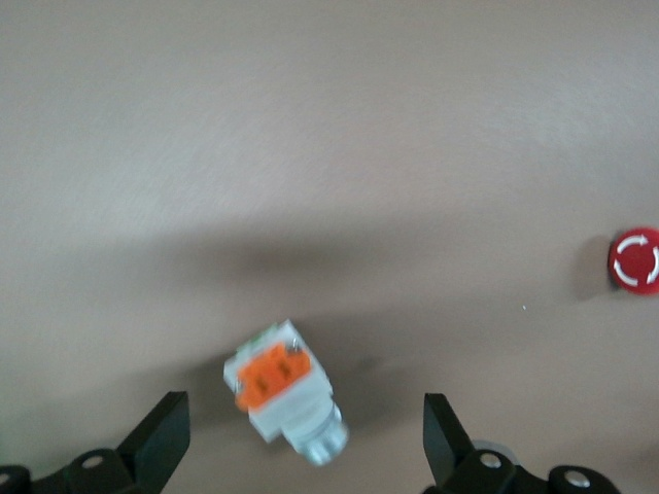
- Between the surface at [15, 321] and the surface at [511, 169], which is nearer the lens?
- The surface at [15, 321]
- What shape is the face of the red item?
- The face of the red item is round.
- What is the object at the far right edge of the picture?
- It is a red push button cap with white curved arrows on it, like an emergency stop button.
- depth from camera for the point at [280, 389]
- Around 0.18 metres
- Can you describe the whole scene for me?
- Two black gripper fingers reach in from the bottom of the view over a plain greyish-beige surface. Between them, a little above, is a white and orange part with a shiny rounded end, and a red button with white arrows sits at the right edge. Soft shadows fall across the surface.
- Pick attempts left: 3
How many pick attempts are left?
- There are 3 pick attempts left.
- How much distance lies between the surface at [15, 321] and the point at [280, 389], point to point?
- Around 0.12 metres
